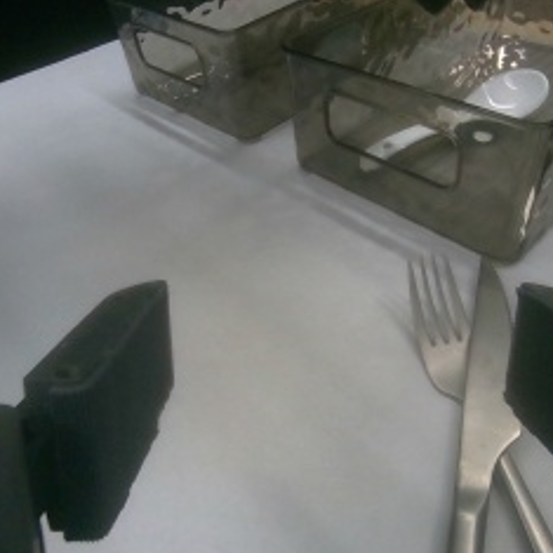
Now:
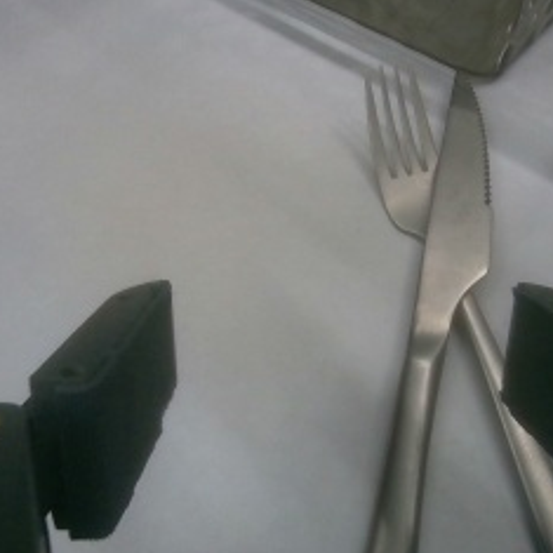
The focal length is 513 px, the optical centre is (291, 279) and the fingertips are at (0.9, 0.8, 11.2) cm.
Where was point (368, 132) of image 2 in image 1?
[410, 306]
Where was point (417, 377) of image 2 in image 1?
[464, 530]
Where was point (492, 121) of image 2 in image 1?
[515, 297]
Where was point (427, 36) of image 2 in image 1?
[455, 226]
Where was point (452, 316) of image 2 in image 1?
[492, 474]
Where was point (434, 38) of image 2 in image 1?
[461, 228]
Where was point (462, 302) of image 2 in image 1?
[500, 461]
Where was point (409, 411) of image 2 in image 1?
out of view
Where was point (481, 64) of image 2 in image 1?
[502, 251]
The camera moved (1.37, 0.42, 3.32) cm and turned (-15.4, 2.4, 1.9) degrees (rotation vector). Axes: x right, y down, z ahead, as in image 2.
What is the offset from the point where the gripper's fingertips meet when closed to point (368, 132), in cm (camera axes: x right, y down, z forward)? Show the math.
Match in image 1: (410, 306)
Lens distortion: small
Without the rotation = (410, 306) rotated by (15.4, -2.4, -1.9) degrees = (388, 163)
Shift in y = 163 - 132 = 31 px
Pixels from centre = 163 - 279 = -116 px
Depth = (focal length * move down - pixels from centre * move ahead) / shift = (513 * 0.42 - (-116) * 3.32) / 31 = (215.46 - (-385.12)) / 31 = 600.58 / 31 = 19.4 cm
Right of the camera = (x - centre x) * depth / focal length = (368 - 291) * 19.4 / 513 = 2.9 cm
Down from the camera = (y - centre y) * depth / focal length = (132 - 279) * 19.4 / 513 = -5.6 cm
Offset = (right, down, depth) - fingertips = (2.9, -5.6, 19.4) - (0.9, 0.8, 11.2) = (2.0, -6.4, 8.2) cm
Would the fingertips close on that exact spot? no
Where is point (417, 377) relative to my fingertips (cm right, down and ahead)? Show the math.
Match in image 1: (464, 530)
Lens distortion: small
Without the rotation = (464, 530) rotated by (15.4, -2.4, -1.9) degrees = (432, 369)
Shift in x = 432 - 417 = 15 px
Pixels from centre = 432 - 291 = 141 px
Depth = (focal length * move right - pixels from centre * move ahead) / shift = (513 * 1.37 - 141 * 3.32) / 15 = (702.81 - 468.12) / 15 = 234.69 / 15 = 15.6 cm
Right of the camera = (x - centre x) * depth / focal length = (417 - 291) * 15.6 / 513 = 3.8 cm
Down from the camera = (y - centre y) * depth / focal length = (377 - 279) * 15.6 / 513 = 3.0 cm
Offset = (right, down, depth) - fingertips = (3.8, 3.0, 15.6) - (0.9, 0.8, 11.2) = (2.9, 2.2, 4.4) cm
Would the fingertips close on that exact spot? no
